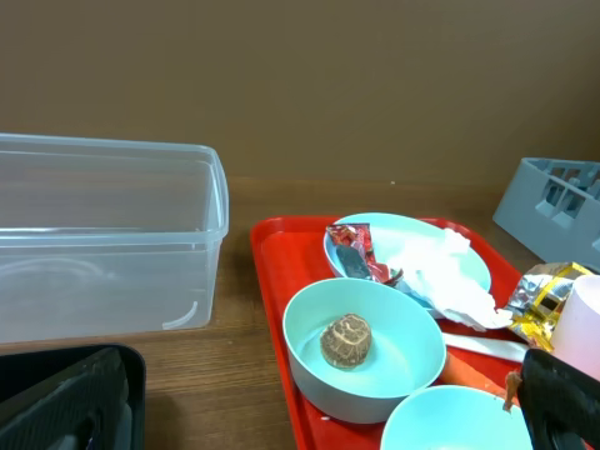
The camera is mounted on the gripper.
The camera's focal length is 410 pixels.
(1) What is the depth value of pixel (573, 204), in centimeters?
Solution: about 49.5 centimeters
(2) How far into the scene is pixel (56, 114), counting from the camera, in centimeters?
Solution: about 53.1 centimeters
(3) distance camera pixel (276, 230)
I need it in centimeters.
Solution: about 48.4 centimeters
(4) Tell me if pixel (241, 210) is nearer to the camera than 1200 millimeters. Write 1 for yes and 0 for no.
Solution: 1
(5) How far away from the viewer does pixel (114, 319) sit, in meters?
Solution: about 0.315 meters
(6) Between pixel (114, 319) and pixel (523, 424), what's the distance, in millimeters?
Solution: about 292 millimeters
